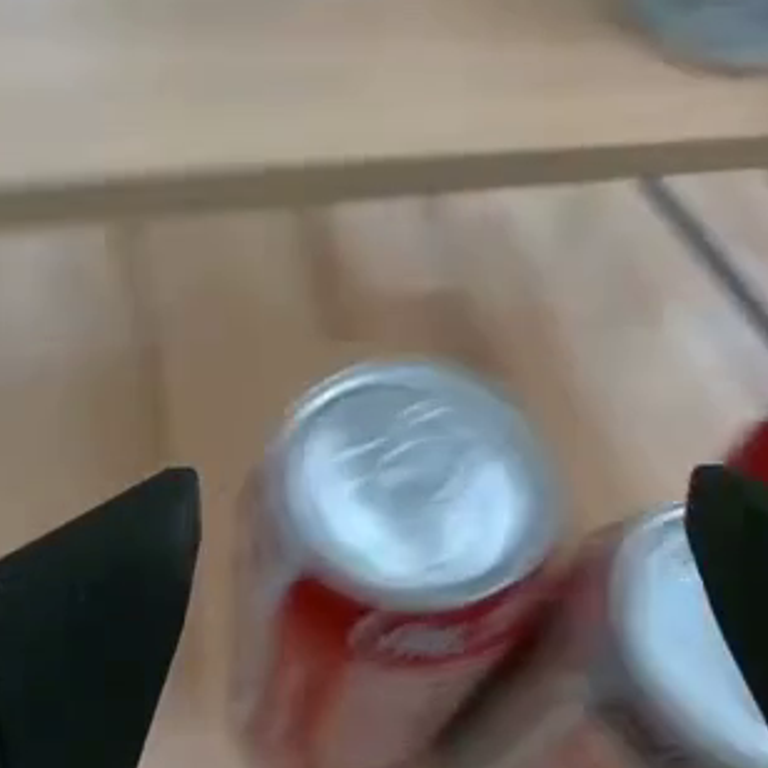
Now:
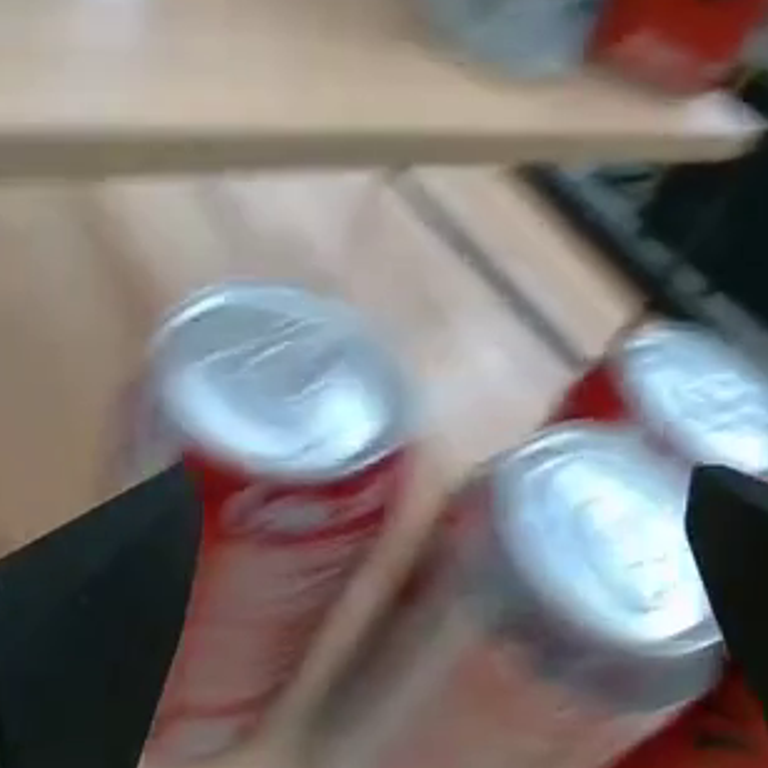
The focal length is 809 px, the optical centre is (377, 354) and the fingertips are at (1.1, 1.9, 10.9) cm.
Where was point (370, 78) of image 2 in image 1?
[563, 81]
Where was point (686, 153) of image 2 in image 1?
out of view
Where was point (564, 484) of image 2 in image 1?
[684, 576]
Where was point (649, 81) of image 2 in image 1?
out of view
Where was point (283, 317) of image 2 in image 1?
[425, 400]
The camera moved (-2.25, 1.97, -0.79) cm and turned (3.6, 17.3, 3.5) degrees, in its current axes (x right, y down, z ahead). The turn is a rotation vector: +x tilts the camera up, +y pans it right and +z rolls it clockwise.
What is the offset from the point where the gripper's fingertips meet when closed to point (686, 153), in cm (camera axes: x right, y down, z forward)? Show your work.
In image 1: out of view, so can't triangulate
Depth ≈ 30.7 cm
Right of the camera = (x - centre x) × depth / focal length = (686 - 377) × 30.7 / 809 = 11.7 cm
Down from the camera = (y - centre y) × depth / focal length = (153 - 354) × 30.7 / 809 = -7.6 cm
From the fingertips = (right, down, depth) - fingertips = (11.7, -7.6, 30.7) - (1.1, 1.9, 10.9) = (10.6, -9.5, 19.8) cm
Between the fingers? no
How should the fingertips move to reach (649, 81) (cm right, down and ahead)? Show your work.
In image 1: out of view, so can't triangulate
Depth ≈ 30.0 cm
Right of the camera = (x - centre x) × depth / focal length = (649 - 377) × 30.0 / 809 = 10.1 cm
Down from the camera = (y - centre y) × depth / focal length = (81 - 354) × 30.0 / 809 = -10.1 cm
From the fingertips = (right, down, depth) - fingertips = (10.1, -10.1, 30.0) - (1.1, 1.9, 10.9) = (9.0, -12.0, 19.1) cm
Between the fingers? no
